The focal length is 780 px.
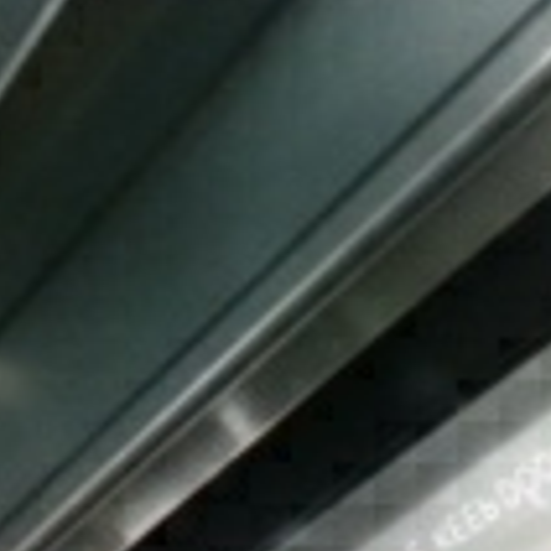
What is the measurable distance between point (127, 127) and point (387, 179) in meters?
0.062

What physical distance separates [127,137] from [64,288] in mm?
35

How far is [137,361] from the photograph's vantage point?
6.06 inches

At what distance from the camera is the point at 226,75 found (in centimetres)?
14.9

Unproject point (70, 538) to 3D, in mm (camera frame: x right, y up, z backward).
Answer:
(-42, -53, -161)

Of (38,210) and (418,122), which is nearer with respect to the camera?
(418,122)

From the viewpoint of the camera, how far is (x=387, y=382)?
0.128m

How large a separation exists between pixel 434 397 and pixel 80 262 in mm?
82

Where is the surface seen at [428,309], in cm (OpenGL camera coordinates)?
(2.4, -0.5, -12.4)

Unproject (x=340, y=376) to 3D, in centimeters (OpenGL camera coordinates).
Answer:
(1.1, -1.7, -13.2)

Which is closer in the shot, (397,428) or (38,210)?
(397,428)

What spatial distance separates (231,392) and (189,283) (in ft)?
0.074

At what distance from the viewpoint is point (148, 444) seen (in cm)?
15.0

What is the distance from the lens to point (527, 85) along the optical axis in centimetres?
11.5

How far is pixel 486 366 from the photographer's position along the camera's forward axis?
4.69 inches

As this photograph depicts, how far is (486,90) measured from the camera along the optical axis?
118 mm

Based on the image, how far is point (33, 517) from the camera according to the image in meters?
0.165

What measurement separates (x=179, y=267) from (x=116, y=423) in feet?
0.108

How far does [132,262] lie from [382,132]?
0.058m

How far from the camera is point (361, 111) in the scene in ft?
0.430
